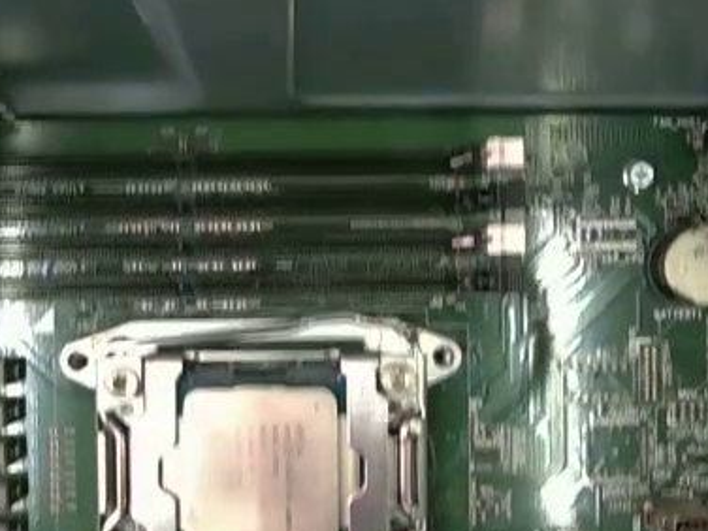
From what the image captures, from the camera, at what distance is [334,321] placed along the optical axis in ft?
0.62

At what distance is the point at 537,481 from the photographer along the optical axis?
0.645 feet

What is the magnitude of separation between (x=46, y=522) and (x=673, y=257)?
6.87 inches

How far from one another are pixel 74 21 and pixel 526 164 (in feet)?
0.39

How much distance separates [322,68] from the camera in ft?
0.54

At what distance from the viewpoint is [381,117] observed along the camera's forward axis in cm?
19.4

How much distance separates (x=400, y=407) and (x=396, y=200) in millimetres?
52

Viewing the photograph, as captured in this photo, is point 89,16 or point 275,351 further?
point 275,351

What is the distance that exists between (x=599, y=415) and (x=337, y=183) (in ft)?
0.30

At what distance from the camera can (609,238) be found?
0.20 m

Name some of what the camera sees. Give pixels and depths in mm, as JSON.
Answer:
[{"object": "thin metal locking lever", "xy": [247, 330], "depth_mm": 189}, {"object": "coin battery", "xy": [697, 266], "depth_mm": 197}, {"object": "cpu cover", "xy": [403, 454], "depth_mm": 188}]

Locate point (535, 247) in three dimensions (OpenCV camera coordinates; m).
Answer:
(0.047, -0.005, 0.199)

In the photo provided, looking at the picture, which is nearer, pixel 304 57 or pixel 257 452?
pixel 304 57

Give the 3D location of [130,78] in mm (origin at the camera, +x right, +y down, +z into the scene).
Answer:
(-52, -43, 171)

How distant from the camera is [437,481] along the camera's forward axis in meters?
0.19

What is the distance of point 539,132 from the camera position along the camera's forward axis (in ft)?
0.66

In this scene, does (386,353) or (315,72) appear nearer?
(315,72)

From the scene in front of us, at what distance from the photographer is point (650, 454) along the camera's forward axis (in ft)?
0.66
